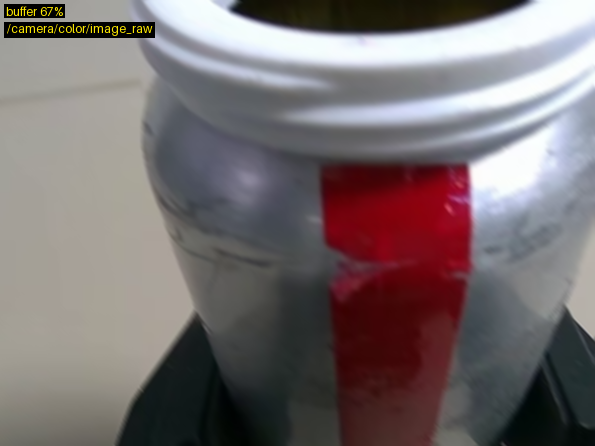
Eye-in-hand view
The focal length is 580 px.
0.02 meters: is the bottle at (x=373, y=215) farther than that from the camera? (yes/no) Yes
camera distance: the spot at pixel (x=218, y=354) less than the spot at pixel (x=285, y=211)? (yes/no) No
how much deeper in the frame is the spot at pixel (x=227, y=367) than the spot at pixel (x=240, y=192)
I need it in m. 0.023 meters
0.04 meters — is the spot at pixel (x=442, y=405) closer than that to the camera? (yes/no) No
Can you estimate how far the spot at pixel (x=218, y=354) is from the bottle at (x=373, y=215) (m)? 0.037 meters
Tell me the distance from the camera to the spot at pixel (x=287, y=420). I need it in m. 0.076 meters
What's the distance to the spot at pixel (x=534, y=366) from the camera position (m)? 0.077 meters
